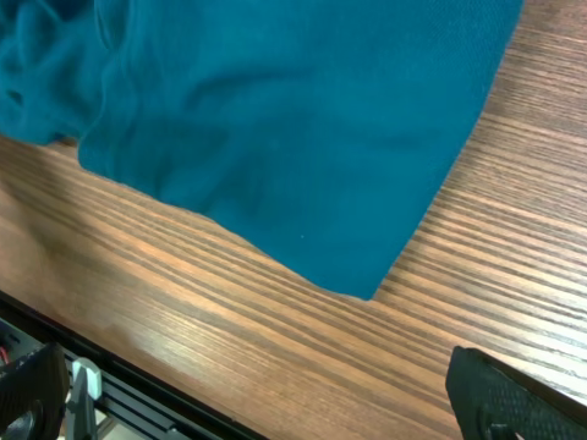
### How far away is the shirt at pixel (283, 135) from the hand's fingertips? (in cm)
around 13.9 centimeters

